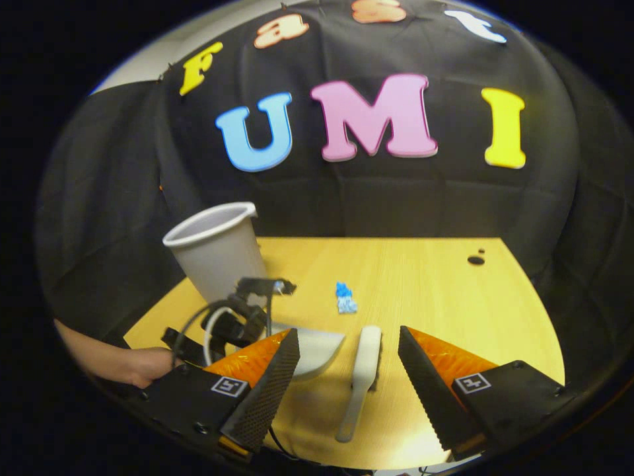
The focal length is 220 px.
measured depth of the spot at 282,344 (centimeters) = 11.8
further back: the spot at 406,127 or the spot at 493,318 = spot at 406,127
farther target (the spot at 281,134, the spot at 243,262) = spot at 281,134
the spot at 372,96 camera depth (centimeters) = 43.6
sensor-to-spot at 257,257 distance (centimeters) = 44.4
Distance (the spot at 281,134, the spot at 243,262) (centimeters) = 46.7
